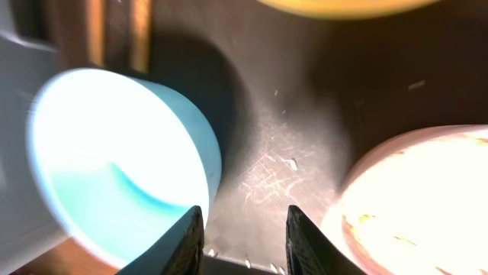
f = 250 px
In this wrist-camera image, is the light blue bowl near (126, 163) closer to the camera than the yellow plate near (374, 11) or farther from it?
(A) closer (B) farther
B
Determine whether the gripper lies to the right or left of the light blue bowl near (126, 163) in image coordinates.
(A) right (B) left
A
in the photo, does the yellow plate near (374, 11) have to go down or up to get to the light blue bowl near (126, 163)?
(A) up (B) down
B
The light blue bowl near (126, 163) is where the yellow plate near (374, 11) has to end up. Which way does it move, left or right?
(A) left (B) right
A
